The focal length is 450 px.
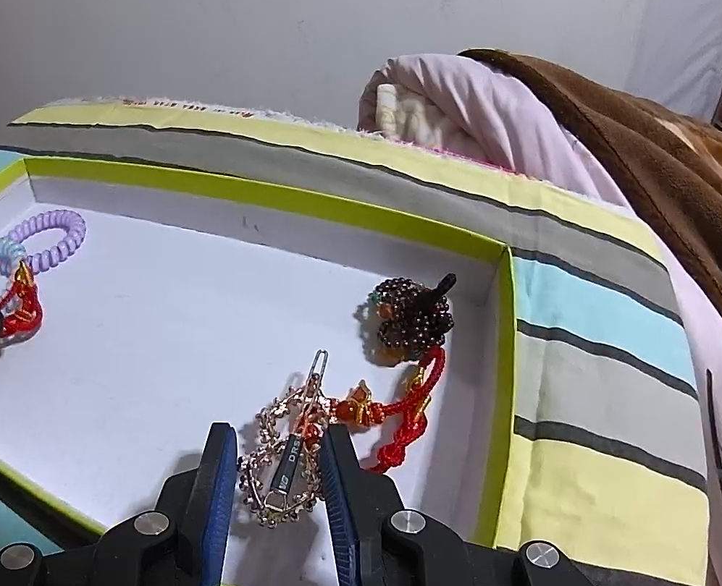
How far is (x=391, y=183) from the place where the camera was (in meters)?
0.27

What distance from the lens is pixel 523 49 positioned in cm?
118.4

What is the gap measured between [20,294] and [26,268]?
1.2cm

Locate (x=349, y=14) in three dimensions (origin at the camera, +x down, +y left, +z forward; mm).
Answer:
(-740, -4, 1023)

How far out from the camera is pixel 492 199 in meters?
0.27

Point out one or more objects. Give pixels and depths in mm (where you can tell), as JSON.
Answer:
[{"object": "rose-gold hair clip", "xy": [285, 462], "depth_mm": 121}, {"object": "red cord", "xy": [416, 401]}]

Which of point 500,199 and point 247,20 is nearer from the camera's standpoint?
point 500,199

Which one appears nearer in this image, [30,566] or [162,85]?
[30,566]

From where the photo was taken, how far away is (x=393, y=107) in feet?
1.81

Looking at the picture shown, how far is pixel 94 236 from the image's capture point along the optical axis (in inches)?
7.97

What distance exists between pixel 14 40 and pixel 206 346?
126.6 cm

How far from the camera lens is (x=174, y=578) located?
0.196 ft

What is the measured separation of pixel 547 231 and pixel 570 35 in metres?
1.36

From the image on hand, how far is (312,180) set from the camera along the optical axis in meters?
0.26

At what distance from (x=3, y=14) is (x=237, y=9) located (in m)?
0.65

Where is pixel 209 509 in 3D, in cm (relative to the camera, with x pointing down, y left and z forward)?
(4.2, 2.8, 7.5)

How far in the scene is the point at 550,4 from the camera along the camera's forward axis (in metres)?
1.08

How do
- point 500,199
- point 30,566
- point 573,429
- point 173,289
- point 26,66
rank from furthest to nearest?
point 26,66 > point 500,199 > point 173,289 > point 573,429 > point 30,566
